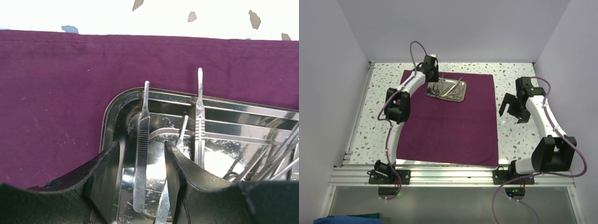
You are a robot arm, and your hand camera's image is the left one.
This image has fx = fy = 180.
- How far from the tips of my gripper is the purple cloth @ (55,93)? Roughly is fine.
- around 9 cm
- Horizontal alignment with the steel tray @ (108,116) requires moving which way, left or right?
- left
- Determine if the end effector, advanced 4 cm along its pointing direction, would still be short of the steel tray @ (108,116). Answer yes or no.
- no
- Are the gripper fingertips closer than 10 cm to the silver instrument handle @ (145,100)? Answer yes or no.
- yes
